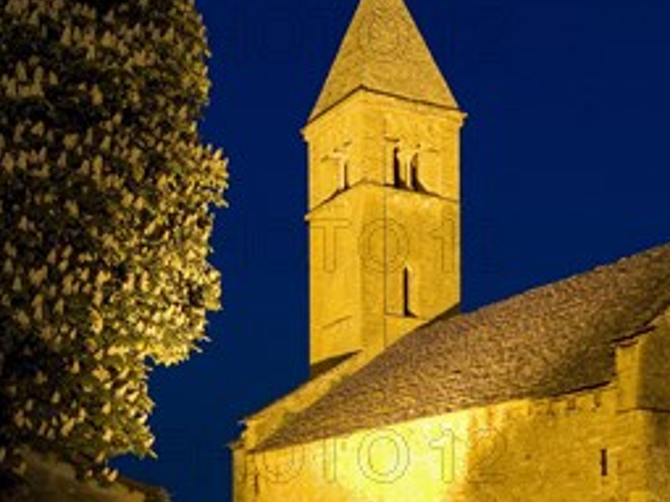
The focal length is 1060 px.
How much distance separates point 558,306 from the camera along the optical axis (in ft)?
90.8

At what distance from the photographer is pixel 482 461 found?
24114 millimetres

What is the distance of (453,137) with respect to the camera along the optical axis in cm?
4325

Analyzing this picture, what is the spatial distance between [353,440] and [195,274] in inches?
421

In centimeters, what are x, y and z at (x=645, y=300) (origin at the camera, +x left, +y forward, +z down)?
(-686, 2295, 110)

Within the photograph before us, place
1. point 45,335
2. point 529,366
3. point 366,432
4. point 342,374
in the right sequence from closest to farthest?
1. point 45,335
2. point 529,366
3. point 366,432
4. point 342,374

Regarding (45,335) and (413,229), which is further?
(413,229)

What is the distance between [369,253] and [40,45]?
72.8ft

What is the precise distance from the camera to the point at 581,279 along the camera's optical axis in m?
28.7

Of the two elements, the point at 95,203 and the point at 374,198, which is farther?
the point at 374,198

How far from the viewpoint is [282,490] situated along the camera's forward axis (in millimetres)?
34150

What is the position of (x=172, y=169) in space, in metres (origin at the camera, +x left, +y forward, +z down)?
(3.12, 20.76, -1.55)

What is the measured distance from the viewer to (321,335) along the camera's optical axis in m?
42.5

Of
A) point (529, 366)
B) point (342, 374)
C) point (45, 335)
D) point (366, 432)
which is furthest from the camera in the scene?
point (342, 374)

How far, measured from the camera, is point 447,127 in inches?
1696

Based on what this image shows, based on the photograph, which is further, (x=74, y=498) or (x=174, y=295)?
(x=74, y=498)

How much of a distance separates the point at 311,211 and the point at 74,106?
81.1ft

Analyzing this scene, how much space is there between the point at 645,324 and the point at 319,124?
25.7 meters

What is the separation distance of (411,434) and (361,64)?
63.6 feet

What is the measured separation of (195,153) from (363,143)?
20.5 m

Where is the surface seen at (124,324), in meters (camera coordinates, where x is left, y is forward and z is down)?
(3.82, 19.50, 1.36)

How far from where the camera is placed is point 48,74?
1952cm

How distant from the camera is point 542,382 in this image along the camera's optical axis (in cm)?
2311
